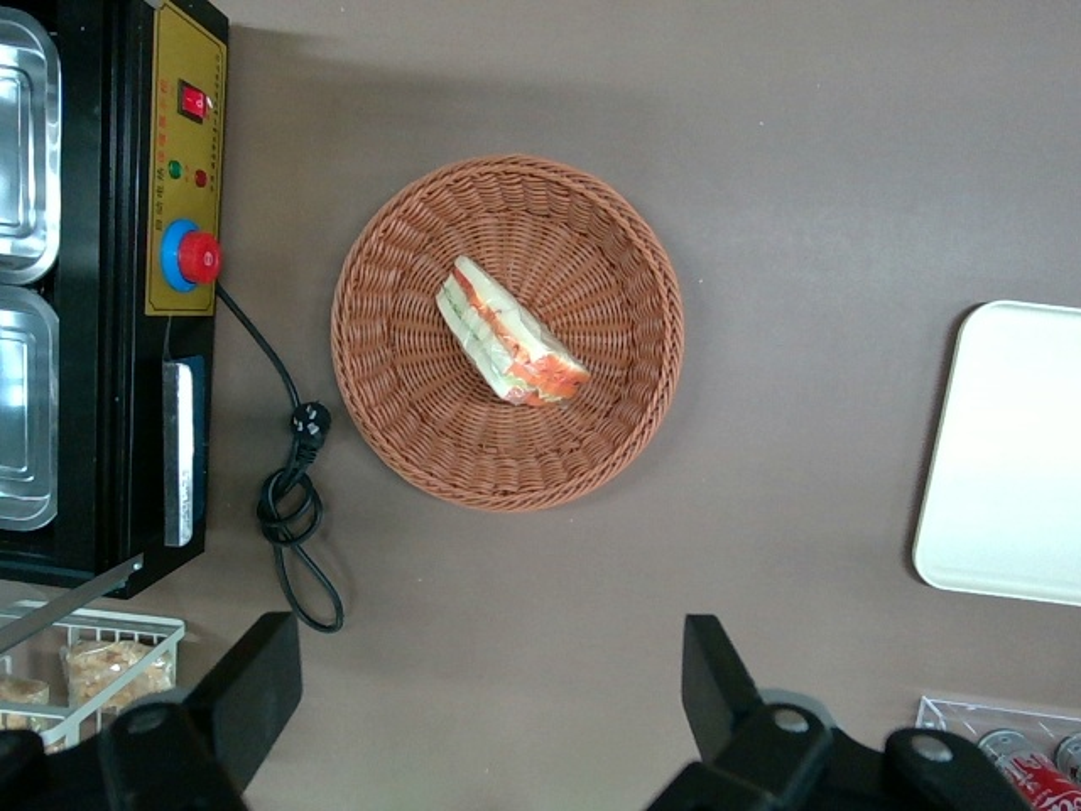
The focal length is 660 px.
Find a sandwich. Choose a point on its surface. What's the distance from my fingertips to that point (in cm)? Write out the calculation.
Where the fingertips would meet: at (496, 624), depth ≈ 16.3 cm
Sandwich: at (507, 333), depth ≈ 48.5 cm
Ahead = object depth - fingertip depth = 48.5 - 16.3 = 32.2 cm
Right of the fingertips ≈ -1.6 cm
Down from the fingertips ≈ -11.2 cm
Distance = √(ahead² + right² + down²) = √(32.2² + (-1.6)² + (-11.2)²) = 34.1 cm
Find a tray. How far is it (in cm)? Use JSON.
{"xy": [1010, 453], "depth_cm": 58.4}
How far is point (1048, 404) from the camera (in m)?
0.58
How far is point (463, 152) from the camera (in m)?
0.57
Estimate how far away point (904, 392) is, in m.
0.58
